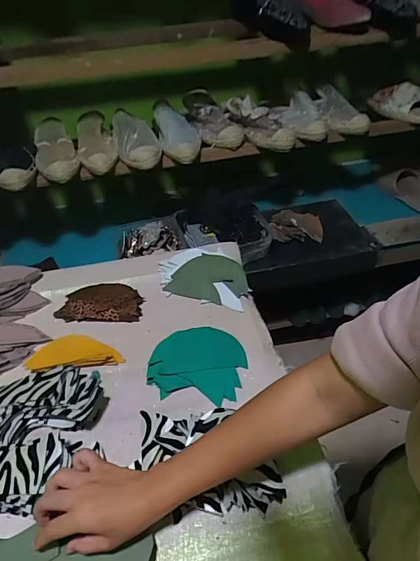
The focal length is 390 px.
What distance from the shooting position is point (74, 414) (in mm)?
491

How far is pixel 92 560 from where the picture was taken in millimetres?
404

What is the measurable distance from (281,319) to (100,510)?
92.9 cm

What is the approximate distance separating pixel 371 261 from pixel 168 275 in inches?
20.75

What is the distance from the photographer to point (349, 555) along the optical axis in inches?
16.65

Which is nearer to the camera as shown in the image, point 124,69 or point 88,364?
point 88,364

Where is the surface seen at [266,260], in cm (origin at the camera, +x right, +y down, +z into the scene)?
(12.8, -4.6, 88.9)

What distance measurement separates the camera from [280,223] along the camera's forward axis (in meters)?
0.976

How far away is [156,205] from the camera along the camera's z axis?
3.811 feet

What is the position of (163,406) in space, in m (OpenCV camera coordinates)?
(-0.065, 0.177, 0.555)

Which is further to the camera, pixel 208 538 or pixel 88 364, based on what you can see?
pixel 88 364

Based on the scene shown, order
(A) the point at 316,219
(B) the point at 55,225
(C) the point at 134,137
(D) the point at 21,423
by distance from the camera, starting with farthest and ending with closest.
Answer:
(B) the point at 55,225 > (A) the point at 316,219 > (C) the point at 134,137 > (D) the point at 21,423

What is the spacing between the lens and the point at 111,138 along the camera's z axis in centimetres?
83.2

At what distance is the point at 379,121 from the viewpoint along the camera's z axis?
874 mm

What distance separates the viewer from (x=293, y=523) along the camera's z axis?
44.6 centimetres

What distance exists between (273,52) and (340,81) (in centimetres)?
39.0

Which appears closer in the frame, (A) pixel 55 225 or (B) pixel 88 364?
(B) pixel 88 364

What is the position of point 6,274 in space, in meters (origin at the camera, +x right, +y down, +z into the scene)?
(-0.347, -0.011, 0.672)

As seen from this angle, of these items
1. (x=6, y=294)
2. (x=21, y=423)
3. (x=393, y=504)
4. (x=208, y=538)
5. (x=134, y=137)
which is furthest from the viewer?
(x=134, y=137)

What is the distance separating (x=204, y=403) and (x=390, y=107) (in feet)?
2.523

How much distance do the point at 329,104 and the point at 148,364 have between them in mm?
657

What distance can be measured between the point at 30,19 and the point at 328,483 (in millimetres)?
1098

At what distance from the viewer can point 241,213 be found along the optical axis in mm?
891
